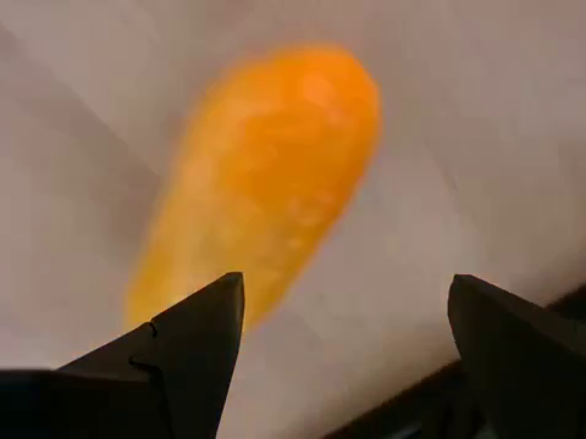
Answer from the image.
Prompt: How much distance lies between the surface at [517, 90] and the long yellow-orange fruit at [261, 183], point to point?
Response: Roughly 3.9in.

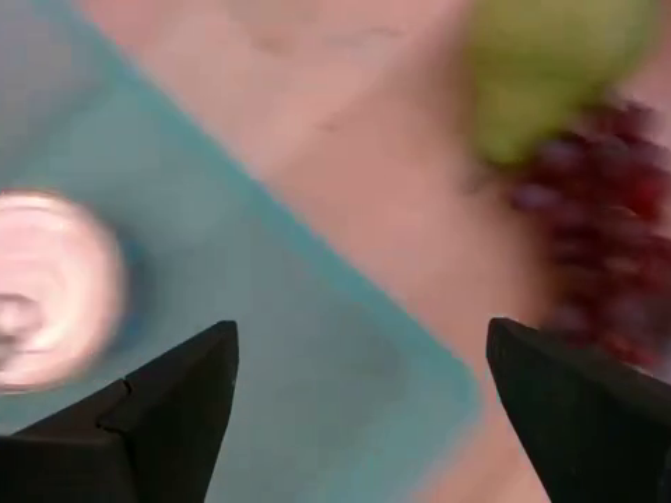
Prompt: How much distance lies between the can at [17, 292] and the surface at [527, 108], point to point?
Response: Roughly 9.1in.

